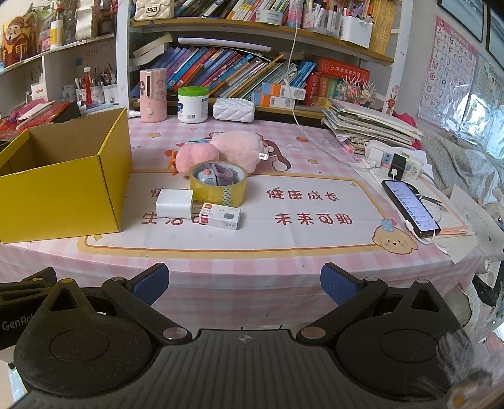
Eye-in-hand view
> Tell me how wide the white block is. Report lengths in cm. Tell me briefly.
About 5.2 cm across.
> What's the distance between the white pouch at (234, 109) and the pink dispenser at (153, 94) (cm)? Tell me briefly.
Around 24.3 cm, point to point.
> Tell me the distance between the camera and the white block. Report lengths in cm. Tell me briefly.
Around 31.5 cm.
